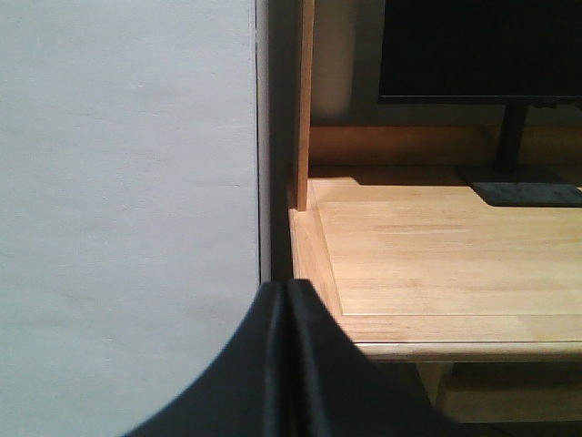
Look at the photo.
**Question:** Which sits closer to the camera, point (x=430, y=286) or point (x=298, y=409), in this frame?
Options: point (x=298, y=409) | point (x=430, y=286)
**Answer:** point (x=298, y=409)

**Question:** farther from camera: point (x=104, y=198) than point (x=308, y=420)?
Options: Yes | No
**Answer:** Yes

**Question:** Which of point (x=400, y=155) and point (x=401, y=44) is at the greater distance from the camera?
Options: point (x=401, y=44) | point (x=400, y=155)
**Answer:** point (x=400, y=155)

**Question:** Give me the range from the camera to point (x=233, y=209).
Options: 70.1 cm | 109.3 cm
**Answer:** 70.1 cm

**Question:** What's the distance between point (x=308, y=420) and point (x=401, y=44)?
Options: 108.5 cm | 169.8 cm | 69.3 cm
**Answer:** 69.3 cm

